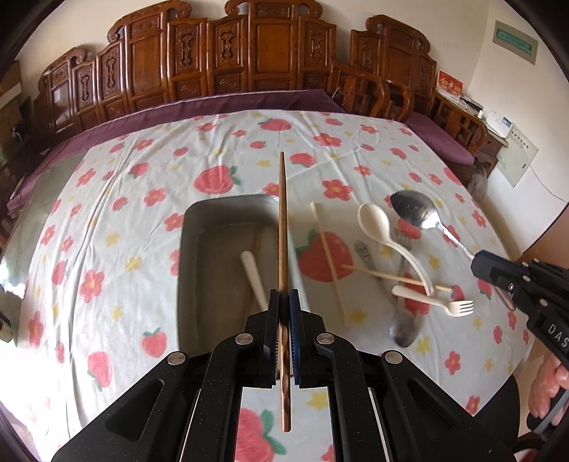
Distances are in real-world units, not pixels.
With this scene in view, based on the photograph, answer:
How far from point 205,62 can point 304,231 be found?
3.736 ft

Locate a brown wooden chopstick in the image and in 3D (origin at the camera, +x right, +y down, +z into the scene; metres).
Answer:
(282,220), at (-0.001, -0.015, 0.153)

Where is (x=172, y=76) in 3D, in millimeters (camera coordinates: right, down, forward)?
(-600, -889, 804)

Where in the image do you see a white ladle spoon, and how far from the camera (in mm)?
[377,224], 319 mm

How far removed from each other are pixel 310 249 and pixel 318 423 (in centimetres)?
21.8

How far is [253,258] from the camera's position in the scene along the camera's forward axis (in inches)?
10.43

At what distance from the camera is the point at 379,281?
27.1 centimetres

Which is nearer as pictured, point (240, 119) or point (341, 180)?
point (341, 180)

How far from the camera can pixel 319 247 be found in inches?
11.63

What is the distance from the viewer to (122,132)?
708mm

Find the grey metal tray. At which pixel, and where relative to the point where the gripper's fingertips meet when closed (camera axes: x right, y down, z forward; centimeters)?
[189,249], offset (-11.4, -2.6, 11.5)

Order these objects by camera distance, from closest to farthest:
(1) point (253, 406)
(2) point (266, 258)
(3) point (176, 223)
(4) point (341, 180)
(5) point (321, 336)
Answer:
1. (5) point (321, 336)
2. (1) point (253, 406)
3. (2) point (266, 258)
4. (3) point (176, 223)
5. (4) point (341, 180)

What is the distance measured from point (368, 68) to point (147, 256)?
1.444m

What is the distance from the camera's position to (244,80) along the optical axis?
924 mm

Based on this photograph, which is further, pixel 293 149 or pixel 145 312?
pixel 293 149

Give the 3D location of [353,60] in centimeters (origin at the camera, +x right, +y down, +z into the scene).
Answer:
(40.6, -106.0, 90.4)

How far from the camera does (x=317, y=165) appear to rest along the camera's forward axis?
1.322ft

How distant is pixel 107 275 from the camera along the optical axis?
0.239m

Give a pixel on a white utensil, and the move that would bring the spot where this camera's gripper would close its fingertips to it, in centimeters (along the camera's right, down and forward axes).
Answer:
[253,277], offset (-3.5, 0.7, 12.0)

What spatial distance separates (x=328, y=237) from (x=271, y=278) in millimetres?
102

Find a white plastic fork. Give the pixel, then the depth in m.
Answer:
(437, 302), 0.250 m

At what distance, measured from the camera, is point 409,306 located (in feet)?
0.824
